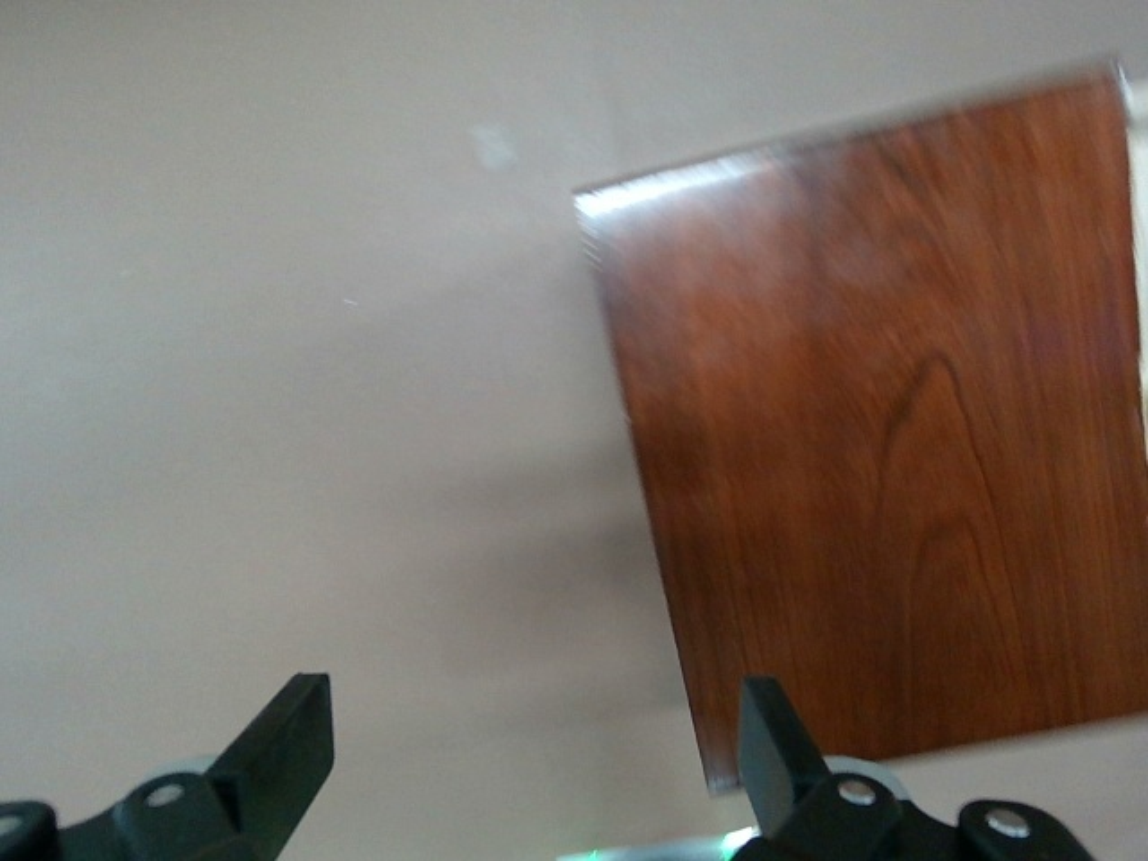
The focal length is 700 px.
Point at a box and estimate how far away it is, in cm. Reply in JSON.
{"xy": [897, 433], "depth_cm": 35.2}
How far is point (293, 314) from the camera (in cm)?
55.9
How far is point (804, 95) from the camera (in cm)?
51.1
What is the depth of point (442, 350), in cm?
56.1
